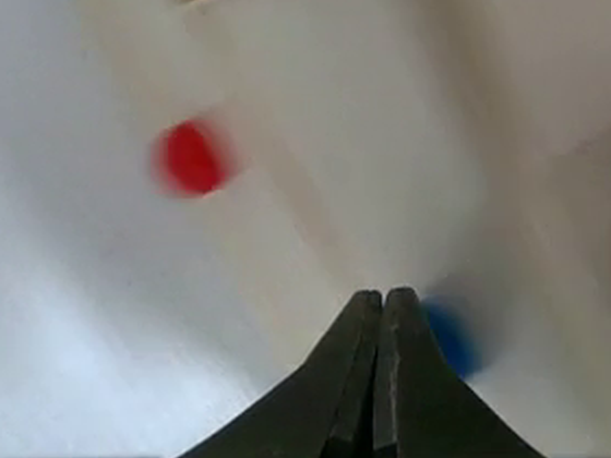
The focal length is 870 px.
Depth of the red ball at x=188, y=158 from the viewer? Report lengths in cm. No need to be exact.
Its depth is about 21 centimetres.
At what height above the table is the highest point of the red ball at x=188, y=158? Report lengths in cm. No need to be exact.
It reaches 5 centimetres.
